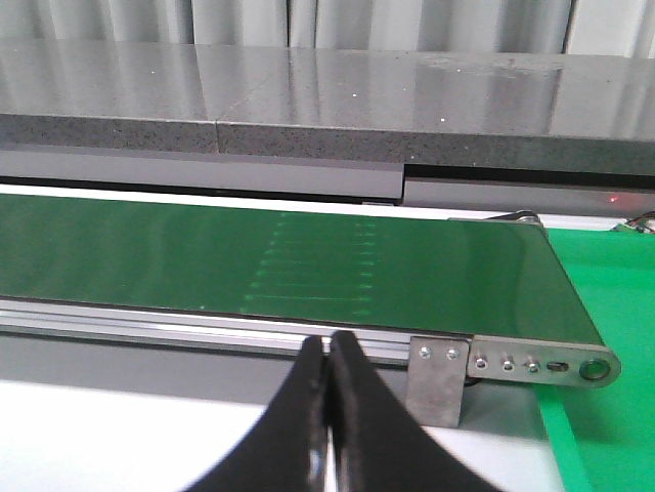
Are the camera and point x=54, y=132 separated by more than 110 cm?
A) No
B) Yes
A
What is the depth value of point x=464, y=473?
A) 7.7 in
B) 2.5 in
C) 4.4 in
B
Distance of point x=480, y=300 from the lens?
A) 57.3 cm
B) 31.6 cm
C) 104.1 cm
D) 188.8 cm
B
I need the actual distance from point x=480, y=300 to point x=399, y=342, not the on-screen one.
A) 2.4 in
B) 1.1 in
A
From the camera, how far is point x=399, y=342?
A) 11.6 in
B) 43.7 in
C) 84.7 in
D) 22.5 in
A
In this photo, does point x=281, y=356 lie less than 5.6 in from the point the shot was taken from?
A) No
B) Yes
A
